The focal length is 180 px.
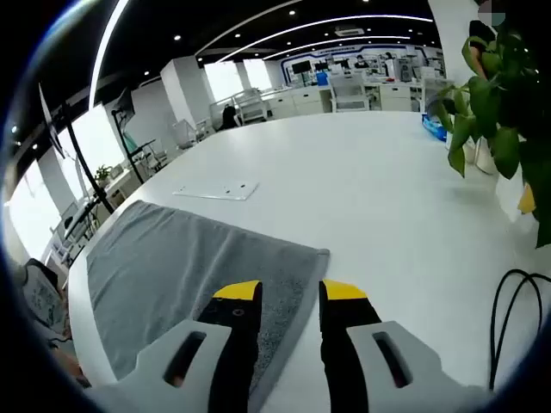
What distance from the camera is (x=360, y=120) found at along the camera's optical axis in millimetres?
563

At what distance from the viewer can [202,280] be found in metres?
0.21

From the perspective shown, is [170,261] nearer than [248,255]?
No

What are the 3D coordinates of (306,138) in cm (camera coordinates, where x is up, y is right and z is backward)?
(18.3, 6.3, -51.4)

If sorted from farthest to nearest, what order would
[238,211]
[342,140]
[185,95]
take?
[185,95], [342,140], [238,211]

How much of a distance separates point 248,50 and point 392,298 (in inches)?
296.69

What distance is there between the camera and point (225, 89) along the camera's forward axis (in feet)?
16.23

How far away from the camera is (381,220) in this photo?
0.21 m

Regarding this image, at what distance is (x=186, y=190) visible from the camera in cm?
45.4

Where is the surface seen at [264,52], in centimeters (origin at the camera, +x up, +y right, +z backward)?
(578.5, -78.2, -533.0)

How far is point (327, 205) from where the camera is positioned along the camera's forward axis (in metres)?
0.26

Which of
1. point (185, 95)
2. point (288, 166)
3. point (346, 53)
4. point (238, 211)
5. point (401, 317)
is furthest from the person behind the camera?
point (346, 53)

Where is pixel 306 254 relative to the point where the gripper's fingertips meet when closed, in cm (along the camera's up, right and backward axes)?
(-0.7, 1.4, -7.8)

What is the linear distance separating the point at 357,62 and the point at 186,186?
247.12 inches

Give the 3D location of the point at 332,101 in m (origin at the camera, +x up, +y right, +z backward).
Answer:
(1.376, 0.661, -2.177)

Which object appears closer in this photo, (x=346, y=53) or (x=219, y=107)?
(x=219, y=107)

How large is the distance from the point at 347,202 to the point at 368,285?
132 millimetres

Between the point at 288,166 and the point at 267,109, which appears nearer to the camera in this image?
the point at 288,166

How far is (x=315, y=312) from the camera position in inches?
5.78

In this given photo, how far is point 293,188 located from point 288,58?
7.50 m

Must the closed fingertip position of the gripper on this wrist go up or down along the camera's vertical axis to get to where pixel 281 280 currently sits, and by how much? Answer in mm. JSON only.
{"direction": "down", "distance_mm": 32}

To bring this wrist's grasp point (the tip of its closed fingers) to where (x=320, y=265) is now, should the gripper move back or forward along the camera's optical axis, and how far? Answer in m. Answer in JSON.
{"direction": "forward", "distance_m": 0.061}

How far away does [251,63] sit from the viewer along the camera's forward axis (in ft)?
17.72

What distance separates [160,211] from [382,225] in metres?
0.50

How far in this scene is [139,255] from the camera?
28.1 cm

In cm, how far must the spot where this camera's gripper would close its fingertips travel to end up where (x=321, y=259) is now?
7.4

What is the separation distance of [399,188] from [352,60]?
255.95 inches
